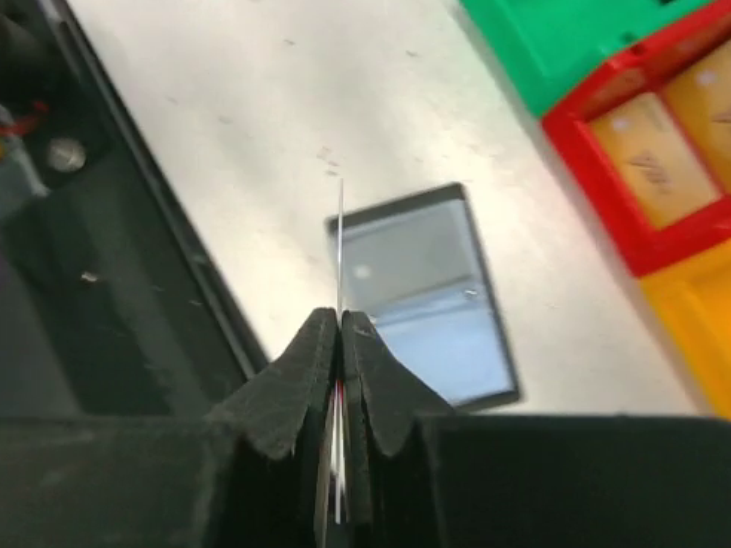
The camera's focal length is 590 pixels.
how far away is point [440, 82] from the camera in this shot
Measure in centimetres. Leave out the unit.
43.0

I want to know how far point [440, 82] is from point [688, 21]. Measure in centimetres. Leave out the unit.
16.4

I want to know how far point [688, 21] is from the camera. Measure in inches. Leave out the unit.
12.9

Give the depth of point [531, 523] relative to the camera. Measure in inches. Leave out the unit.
1.2

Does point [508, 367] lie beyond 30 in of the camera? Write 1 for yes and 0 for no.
0

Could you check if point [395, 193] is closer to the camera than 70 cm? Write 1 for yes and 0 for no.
1

